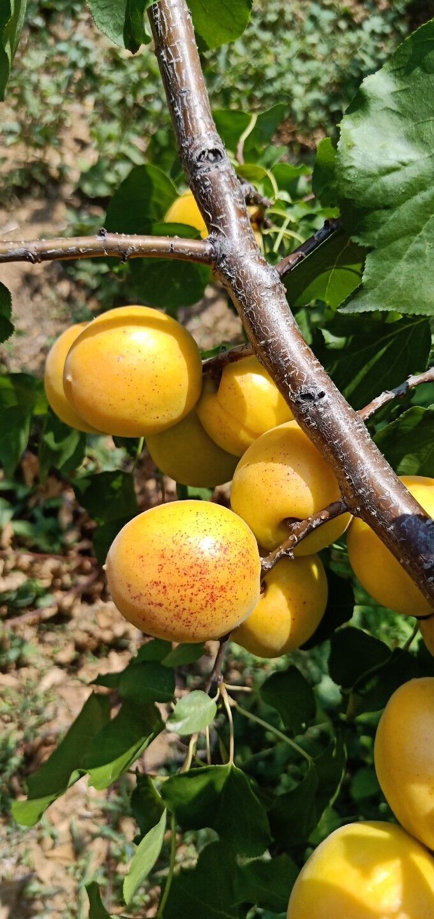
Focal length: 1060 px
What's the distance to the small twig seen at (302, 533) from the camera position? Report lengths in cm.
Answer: 31.7 cm
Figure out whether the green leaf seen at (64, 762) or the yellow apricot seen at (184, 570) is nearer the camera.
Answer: the yellow apricot
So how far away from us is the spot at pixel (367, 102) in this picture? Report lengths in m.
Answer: 0.317 m
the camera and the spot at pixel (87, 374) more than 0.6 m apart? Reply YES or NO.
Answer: NO
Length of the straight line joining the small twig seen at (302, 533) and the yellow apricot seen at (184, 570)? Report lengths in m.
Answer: 0.037 m
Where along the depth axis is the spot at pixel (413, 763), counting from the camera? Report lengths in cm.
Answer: 32.4 cm
